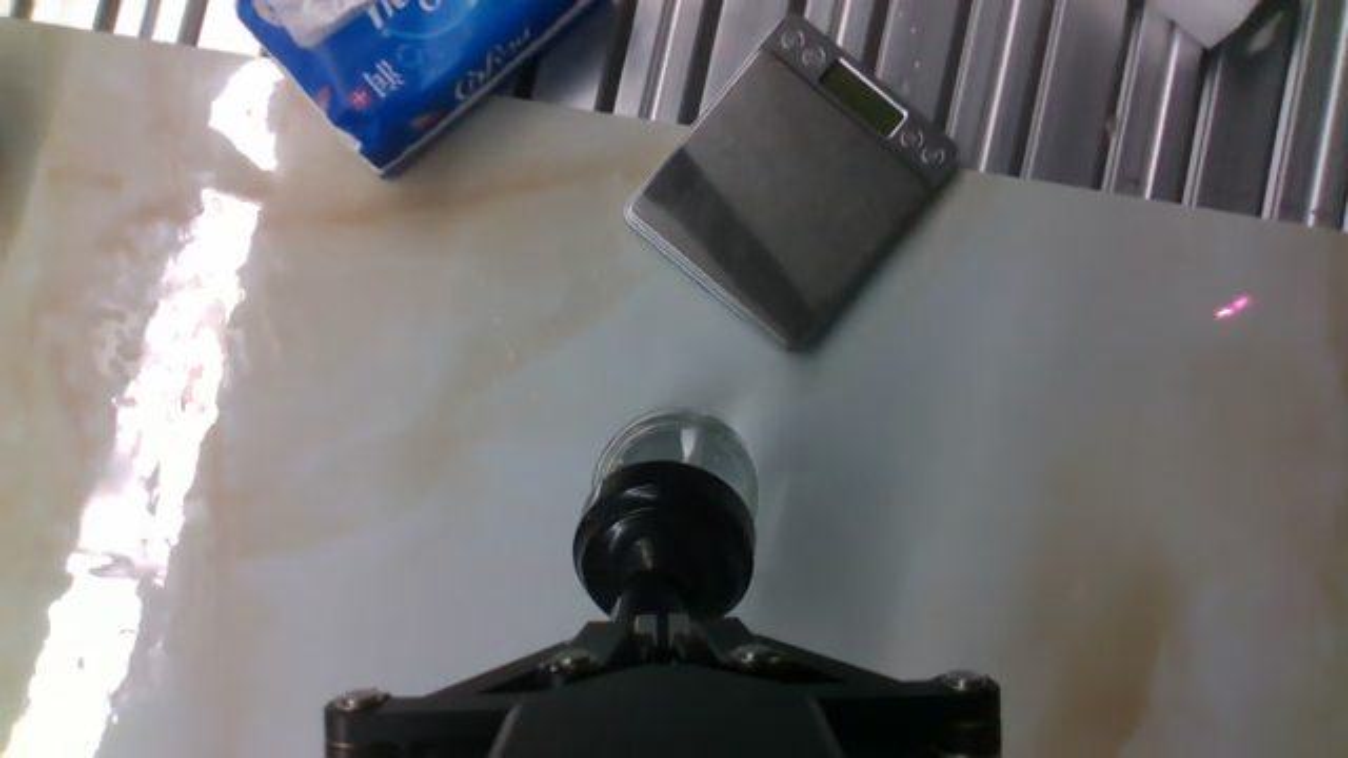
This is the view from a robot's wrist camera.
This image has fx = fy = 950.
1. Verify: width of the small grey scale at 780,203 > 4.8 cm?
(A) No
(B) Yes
(B)
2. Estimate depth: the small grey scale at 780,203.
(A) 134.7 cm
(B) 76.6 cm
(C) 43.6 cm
(C)
